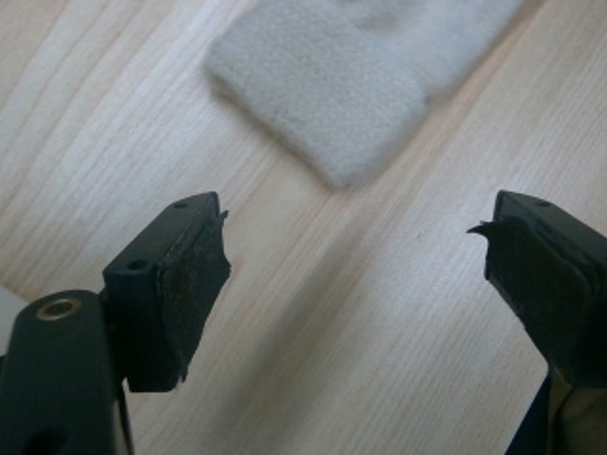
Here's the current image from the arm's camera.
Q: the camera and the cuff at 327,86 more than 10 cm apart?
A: Yes.
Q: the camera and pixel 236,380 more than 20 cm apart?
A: No.
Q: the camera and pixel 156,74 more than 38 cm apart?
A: No.
